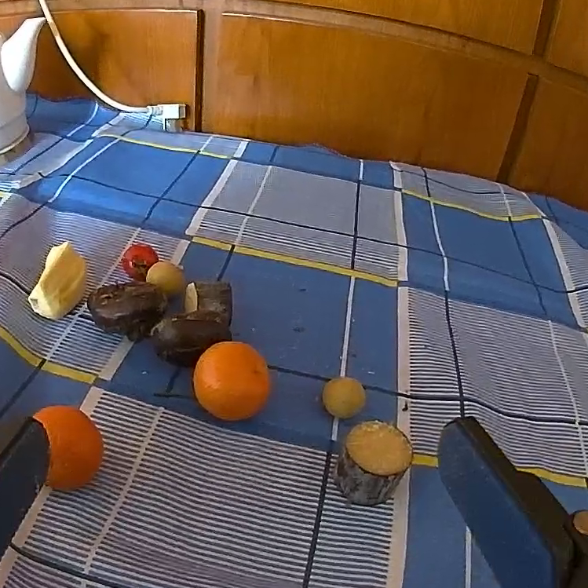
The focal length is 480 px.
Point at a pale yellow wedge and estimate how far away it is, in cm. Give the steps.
Pixel: (59, 280)
Endpoints: (46, 318), (76, 251)
Span in the image = √((76 − 46)² + (318 − 251)²) = 73 px
Physical span ≈ 4.7 cm
Distance = focal length × physical span ÷ span in the image = 480 × 4.7 ÷ 73 = 30.9 cm
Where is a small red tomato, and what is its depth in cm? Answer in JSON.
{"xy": [140, 261], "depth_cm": 32.4}
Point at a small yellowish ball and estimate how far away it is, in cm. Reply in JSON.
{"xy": [344, 398], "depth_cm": 25.1}
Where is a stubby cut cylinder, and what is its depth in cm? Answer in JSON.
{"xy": [373, 463], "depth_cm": 20.6}
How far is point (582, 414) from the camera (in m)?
0.261
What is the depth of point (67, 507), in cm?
19.7
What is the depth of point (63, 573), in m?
0.169
